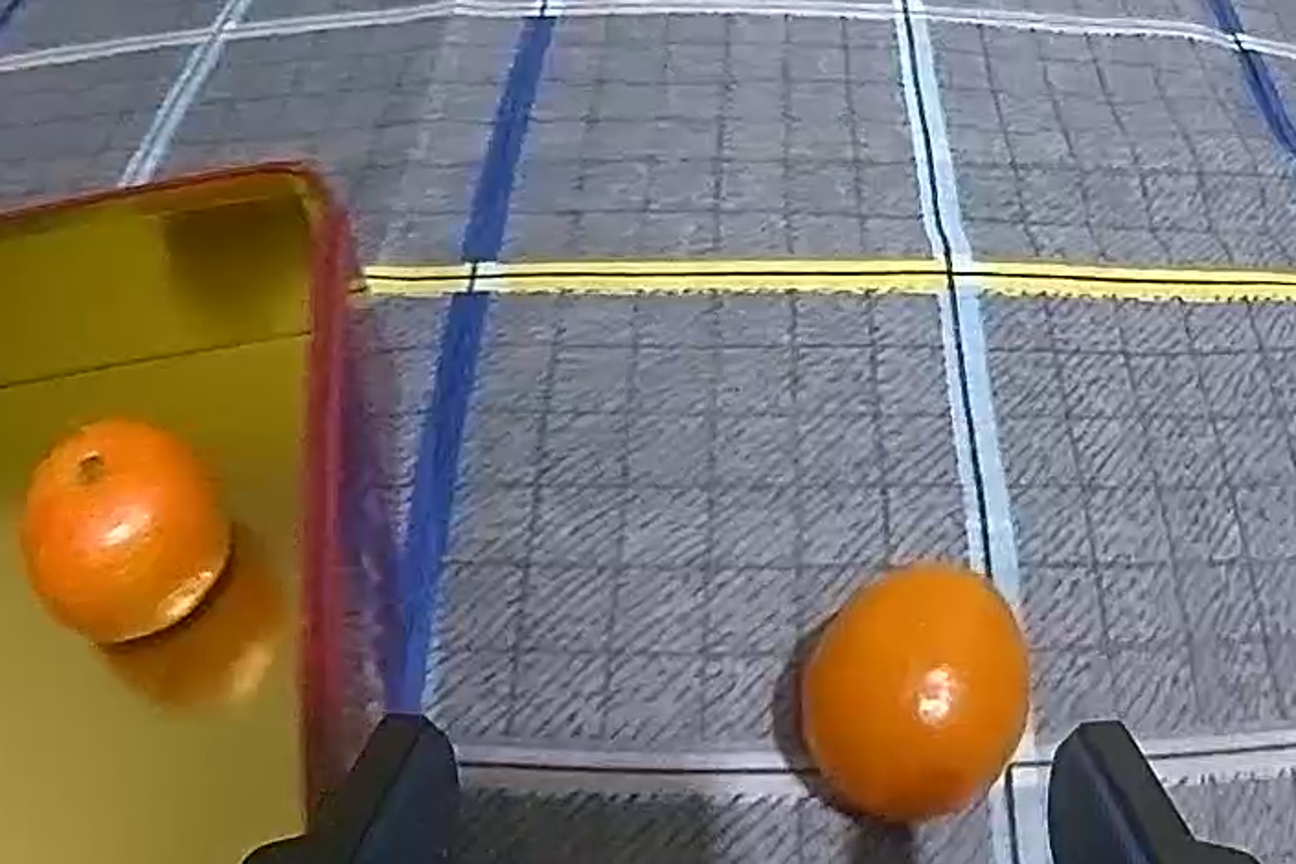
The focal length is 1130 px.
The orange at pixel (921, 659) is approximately 3.4 centimetres in width.
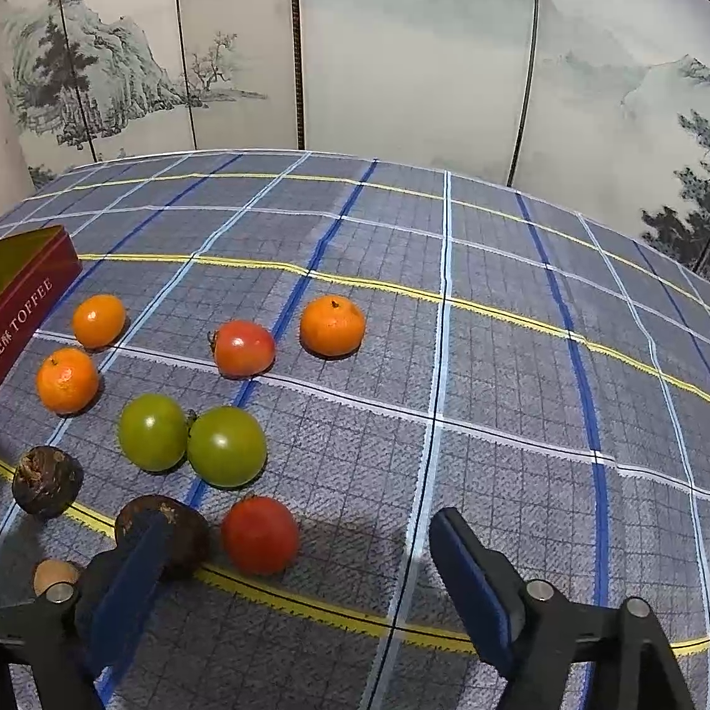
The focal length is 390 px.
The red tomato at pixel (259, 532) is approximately 3.1 centimetres in width.
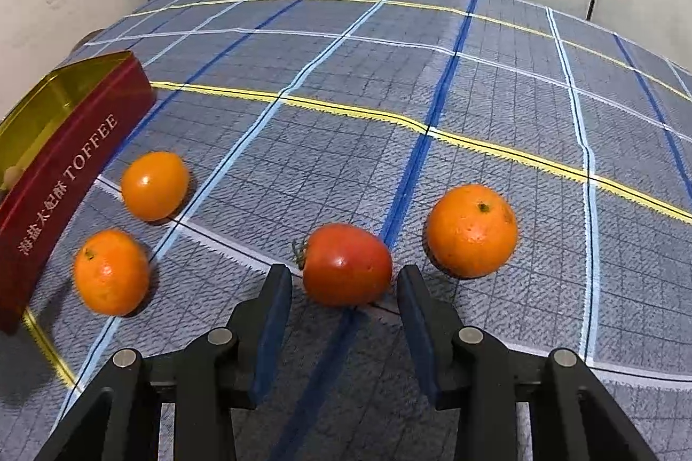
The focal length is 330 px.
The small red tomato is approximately 3.1 centimetres in width.
